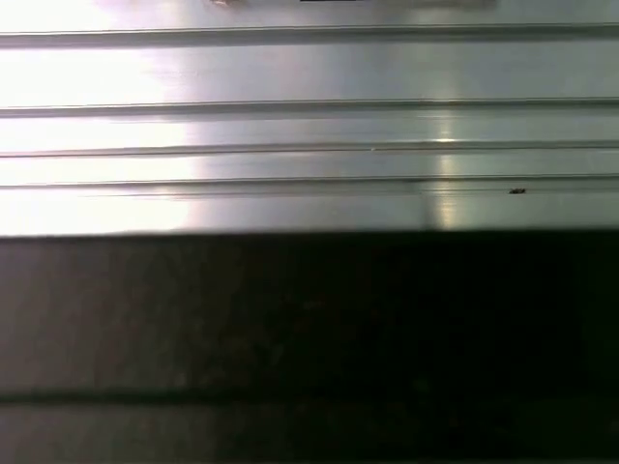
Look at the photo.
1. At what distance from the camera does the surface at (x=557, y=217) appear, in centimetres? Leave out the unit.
19.9
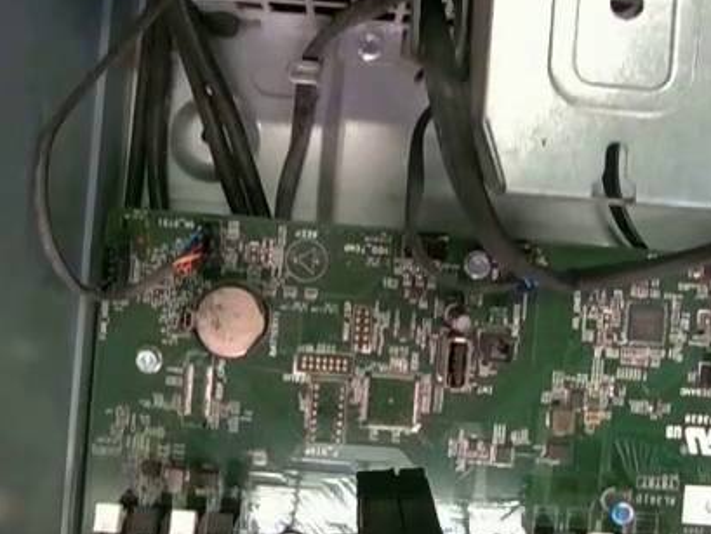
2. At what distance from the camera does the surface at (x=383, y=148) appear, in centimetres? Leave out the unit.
21.5
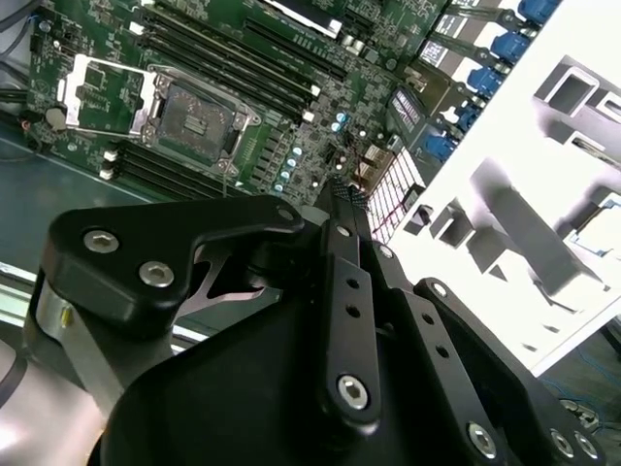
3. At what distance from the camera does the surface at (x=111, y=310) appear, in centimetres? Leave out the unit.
6.9
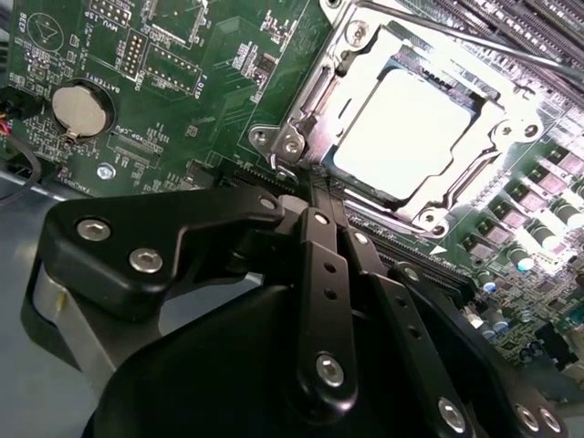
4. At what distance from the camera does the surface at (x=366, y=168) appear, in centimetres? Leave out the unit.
14.6
